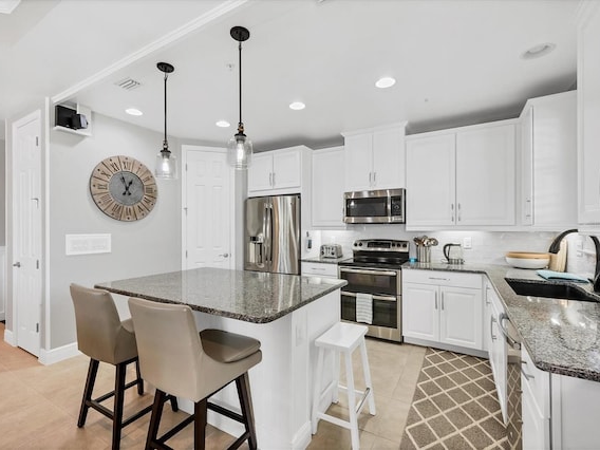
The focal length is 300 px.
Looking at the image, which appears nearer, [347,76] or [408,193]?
[347,76]

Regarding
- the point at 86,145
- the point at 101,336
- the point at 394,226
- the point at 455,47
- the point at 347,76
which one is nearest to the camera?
the point at 101,336

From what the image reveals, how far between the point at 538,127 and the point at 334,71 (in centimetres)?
183

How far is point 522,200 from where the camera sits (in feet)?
9.99

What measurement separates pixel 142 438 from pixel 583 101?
3162 mm

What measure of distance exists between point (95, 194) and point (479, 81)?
3.90 meters

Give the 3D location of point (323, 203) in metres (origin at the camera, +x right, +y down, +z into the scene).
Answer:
(0.32, -0.30, 4.19)

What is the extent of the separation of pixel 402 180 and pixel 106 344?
326 centimetres

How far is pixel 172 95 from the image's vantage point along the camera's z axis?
2782 mm

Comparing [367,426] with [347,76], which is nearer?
[367,426]

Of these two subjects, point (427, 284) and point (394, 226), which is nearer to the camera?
point (427, 284)

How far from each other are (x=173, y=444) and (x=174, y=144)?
11.4 feet

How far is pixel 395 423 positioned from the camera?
2.08m

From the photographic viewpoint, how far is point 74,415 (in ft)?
6.84

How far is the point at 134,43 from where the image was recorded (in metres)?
1.98

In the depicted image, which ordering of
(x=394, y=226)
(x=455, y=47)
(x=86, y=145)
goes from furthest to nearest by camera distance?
1. (x=394, y=226)
2. (x=86, y=145)
3. (x=455, y=47)

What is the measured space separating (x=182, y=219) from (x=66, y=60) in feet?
7.22

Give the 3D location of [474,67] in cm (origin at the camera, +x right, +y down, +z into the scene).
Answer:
(134, -122, 237)

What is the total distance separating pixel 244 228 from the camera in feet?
14.5

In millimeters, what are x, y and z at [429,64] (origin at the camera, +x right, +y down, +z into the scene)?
(982, -1221, 2327)

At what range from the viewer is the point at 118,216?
11.1ft

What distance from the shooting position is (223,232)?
429 cm

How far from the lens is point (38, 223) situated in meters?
2.92
